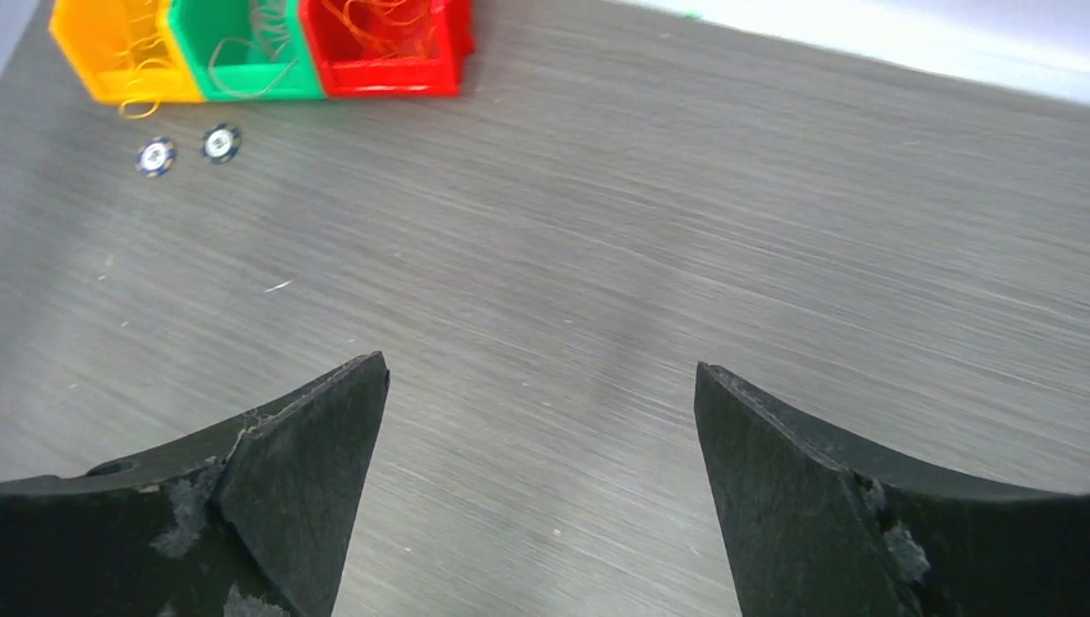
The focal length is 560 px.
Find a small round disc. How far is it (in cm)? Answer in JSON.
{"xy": [157, 154], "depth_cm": 52.9}
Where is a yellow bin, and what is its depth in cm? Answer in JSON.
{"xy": [111, 32], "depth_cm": 51.6}
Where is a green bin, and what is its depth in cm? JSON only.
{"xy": [239, 35], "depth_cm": 50.9}
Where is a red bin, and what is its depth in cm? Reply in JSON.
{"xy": [391, 45], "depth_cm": 48.6}
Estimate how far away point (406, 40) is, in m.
0.49
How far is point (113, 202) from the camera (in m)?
0.53
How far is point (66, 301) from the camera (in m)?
0.52
